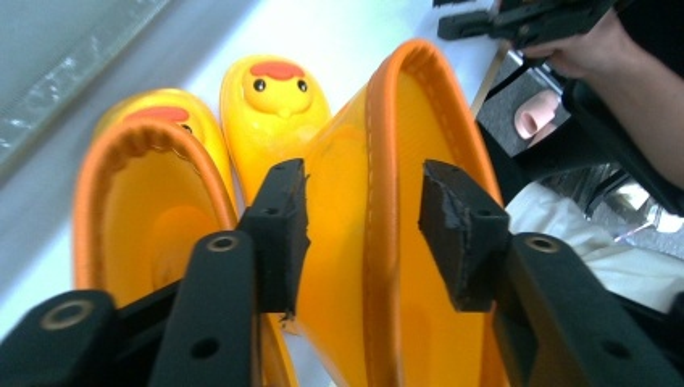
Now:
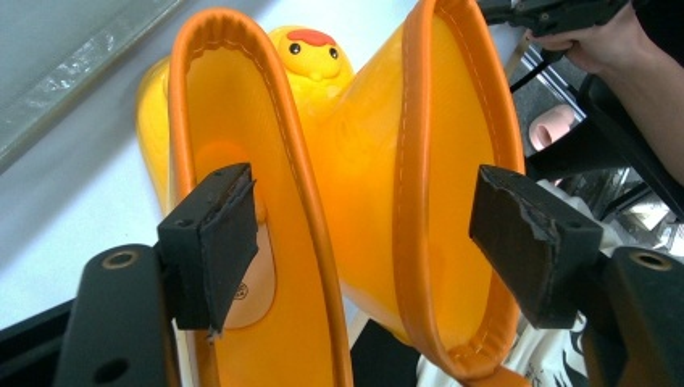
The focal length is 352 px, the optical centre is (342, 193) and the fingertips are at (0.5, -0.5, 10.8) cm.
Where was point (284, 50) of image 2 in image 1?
[248, 87]
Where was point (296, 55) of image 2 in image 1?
[261, 92]
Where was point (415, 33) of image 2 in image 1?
[379, 93]
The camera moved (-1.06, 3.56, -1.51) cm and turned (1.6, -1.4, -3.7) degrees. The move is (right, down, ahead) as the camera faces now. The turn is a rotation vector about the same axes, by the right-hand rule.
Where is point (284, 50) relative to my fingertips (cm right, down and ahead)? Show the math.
Same point in image 1: (248, 87)
Lens distortion: small
Without the rotation = (248, 87) rotated by (-1.6, 1.4, 3.7) degrees = (264, 93)
Disparity in y = 93 - 50 = 43 px
Pixels from centre = 93 - 193 = -100 px
Depth = (focal length * move down - pixels from centre * move ahead) / disparity = (352 * 3.56 - (-100) * (-1.51)) / 43 = (1253.12 - 151) / 43 = 1102.12 / 43 = 25.6 cm
Right of the camera = (x - centre x) * depth / focal length = (284 - 342) * 25.6 / 352 = -4.2 cm
Down from the camera = (y - centre y) * depth / focal length = (50 - 193) * 25.6 / 352 = -10.4 cm
From the fingertips = (right, down, depth) - fingertips = (-4.2, -10.4, 25.6) - (0.5, -0.5, 10.8) = (-4.7, -9.9, 14.8) cm
Is that point where the fingertips would close? no
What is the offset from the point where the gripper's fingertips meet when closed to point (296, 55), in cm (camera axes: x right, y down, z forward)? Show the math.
Same point in image 1: (261, 92)
Lens distortion: small
Without the rotation = (261, 92) rotated by (-1.6, 1.4, 3.7) degrees = (277, 98)
Disparity in y = 98 - 55 = 43 px
Pixels from centre = 98 - 193 = -95 px
Depth = (focal length * move down - pixels from centre * move ahead) / disparity = (352 * 3.56 - (-95) * (-1.51)) / 43 = (1253.12 - 143.45) / 43 = 1109.67 / 43 = 25.8 cm
Right of the camera = (x - centre x) * depth / focal length = (296 - 342) * 25.8 / 352 = -3.4 cm
Down from the camera = (y - centre y) * depth / focal length = (55 - 193) * 25.8 / 352 = -10.1 cm
From the fingertips = (right, down, depth) - fingertips = (-3.4, -10.1, 25.8) - (0.5, -0.5, 10.8) = (-3.9, -9.6, 15.0) cm
Is that point where the fingertips would close? no
